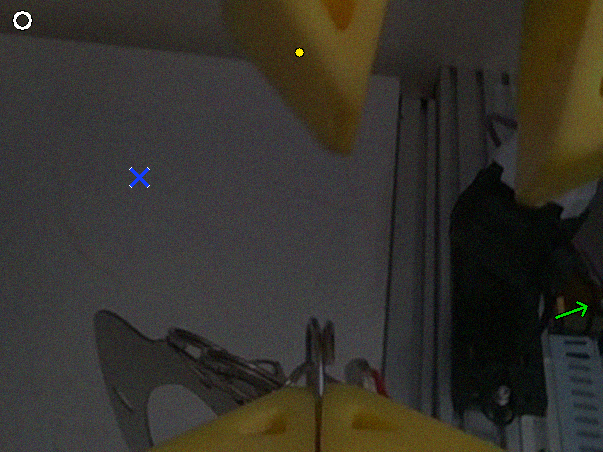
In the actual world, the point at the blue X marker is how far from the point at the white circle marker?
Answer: 31.3cm
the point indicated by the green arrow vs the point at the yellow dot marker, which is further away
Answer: The point indicated by the green arrow
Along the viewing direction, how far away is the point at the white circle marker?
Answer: 83.1cm
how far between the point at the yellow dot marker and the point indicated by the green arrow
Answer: 56.7cm
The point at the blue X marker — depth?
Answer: 67.6cm
